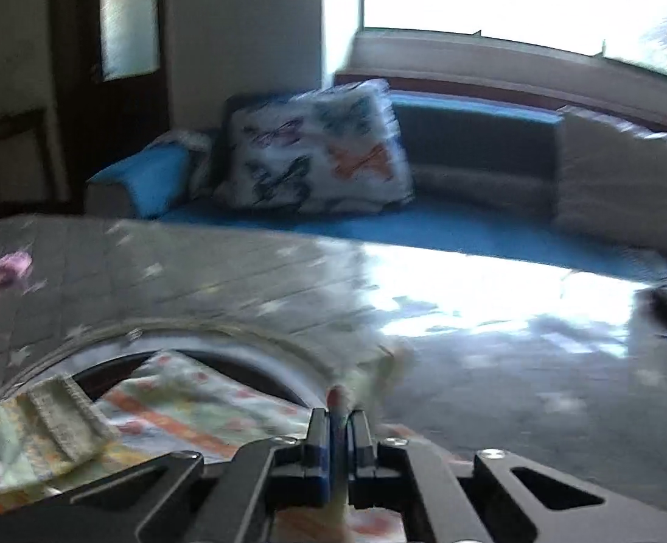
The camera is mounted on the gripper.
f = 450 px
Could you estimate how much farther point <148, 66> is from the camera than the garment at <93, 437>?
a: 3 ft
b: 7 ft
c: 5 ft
b
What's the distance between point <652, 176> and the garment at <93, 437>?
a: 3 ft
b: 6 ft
b
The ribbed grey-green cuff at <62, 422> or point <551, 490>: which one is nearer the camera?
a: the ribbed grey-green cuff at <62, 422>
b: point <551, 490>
b
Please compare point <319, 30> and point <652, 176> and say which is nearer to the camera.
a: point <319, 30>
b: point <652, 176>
b
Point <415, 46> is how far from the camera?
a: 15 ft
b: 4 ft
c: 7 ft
c
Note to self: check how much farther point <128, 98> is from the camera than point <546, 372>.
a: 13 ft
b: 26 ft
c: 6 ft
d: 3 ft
c
